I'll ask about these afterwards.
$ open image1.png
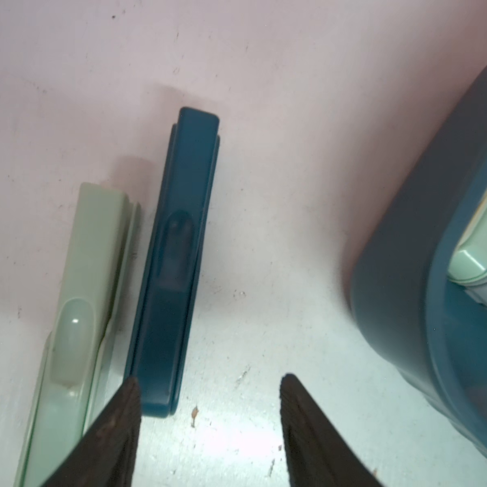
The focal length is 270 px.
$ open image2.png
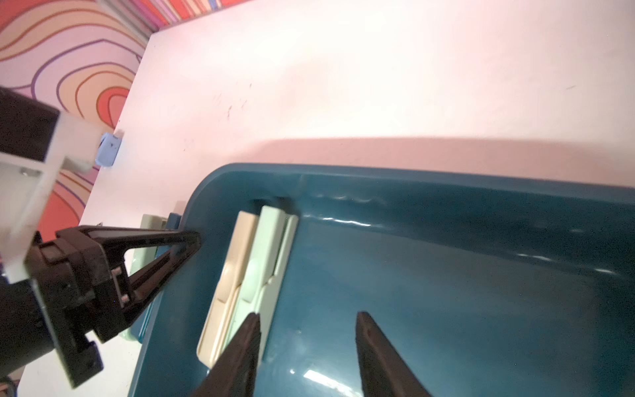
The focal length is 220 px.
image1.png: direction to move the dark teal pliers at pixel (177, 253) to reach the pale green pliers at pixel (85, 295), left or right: left
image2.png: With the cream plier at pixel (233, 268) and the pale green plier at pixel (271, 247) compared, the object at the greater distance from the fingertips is the cream plier.
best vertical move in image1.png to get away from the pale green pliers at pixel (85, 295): down
